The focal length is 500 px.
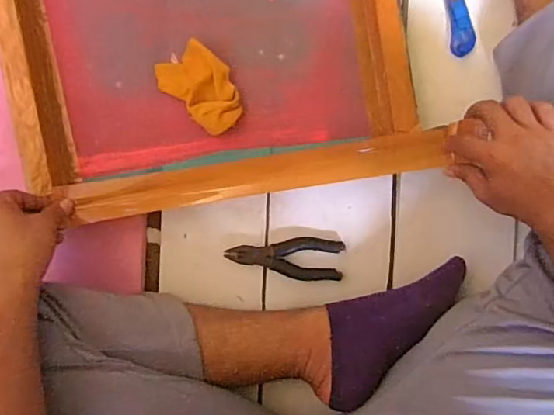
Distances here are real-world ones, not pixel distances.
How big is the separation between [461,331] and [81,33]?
0.561 metres

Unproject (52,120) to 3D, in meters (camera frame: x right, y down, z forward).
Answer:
(-0.269, -0.103, 0.626)

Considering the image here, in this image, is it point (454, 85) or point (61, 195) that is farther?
point (454, 85)

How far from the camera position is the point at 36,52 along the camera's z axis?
0.622 meters

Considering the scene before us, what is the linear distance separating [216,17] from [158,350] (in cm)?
40.5

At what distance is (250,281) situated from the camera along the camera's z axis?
0.633m

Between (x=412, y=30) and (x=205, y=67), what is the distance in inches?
10.62

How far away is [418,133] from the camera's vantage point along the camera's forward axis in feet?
1.965

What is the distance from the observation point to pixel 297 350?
576 millimetres

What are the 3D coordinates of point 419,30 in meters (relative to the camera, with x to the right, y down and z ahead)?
(0.183, -0.224, 0.662)

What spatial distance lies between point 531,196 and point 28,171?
0.548 m

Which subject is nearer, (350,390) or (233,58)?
(350,390)

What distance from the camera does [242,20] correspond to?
643 mm

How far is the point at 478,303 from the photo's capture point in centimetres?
54.9

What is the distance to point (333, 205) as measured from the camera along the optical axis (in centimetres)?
64.5

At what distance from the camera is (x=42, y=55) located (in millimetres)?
624

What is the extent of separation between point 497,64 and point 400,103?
0.132m

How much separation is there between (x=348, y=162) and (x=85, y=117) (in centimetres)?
32.4

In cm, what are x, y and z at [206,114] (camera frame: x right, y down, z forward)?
(-8.3, -10.9, 61.4)

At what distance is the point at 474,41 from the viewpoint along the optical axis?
639 mm
